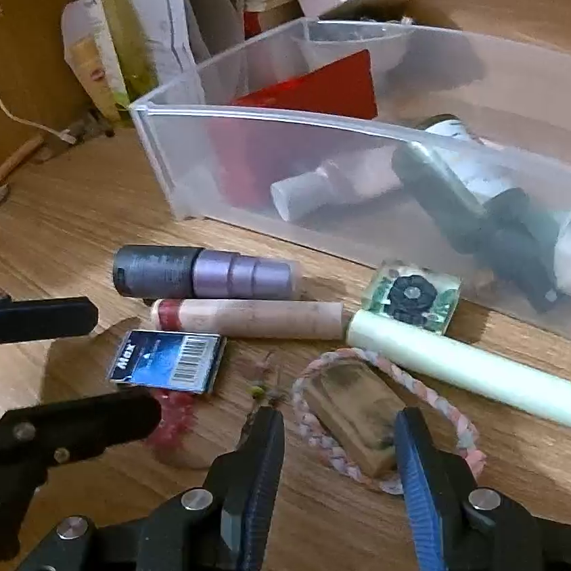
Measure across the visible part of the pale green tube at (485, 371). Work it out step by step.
Actual size ~ 1.5 cm
Opposite edges: (478, 393), (492, 353)
Apparent size = sqrt((492 - 478)**2 + (393 - 353)**2) = 42 px
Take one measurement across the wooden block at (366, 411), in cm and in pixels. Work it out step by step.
Actual size ~ 2.5 cm
Opposite edges: (335, 438), (392, 391)
Apparent size = sqrt((392 - 335)**2 + (438 - 391)**2) = 74 px
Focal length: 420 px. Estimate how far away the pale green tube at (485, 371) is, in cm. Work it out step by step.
Distance from the camera = focal length * actual size / apparent size = 420 * 1.5 / 42 = 15.0 cm
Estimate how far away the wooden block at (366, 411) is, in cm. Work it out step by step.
Distance from the camera = focal length * actual size / apparent size = 420 * 2.5 / 74 = 14.2 cm
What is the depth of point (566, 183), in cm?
10.7
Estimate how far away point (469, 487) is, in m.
0.081
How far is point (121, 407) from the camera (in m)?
0.119
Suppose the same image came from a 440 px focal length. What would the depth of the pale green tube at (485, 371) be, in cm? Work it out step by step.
Distance from the camera = focal length * actual size / apparent size = 440 * 1.5 / 42 = 15.7 cm
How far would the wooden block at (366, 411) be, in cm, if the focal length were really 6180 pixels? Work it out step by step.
Distance from the camera = focal length * actual size / apparent size = 6180 * 2.5 / 74 = 208.8 cm
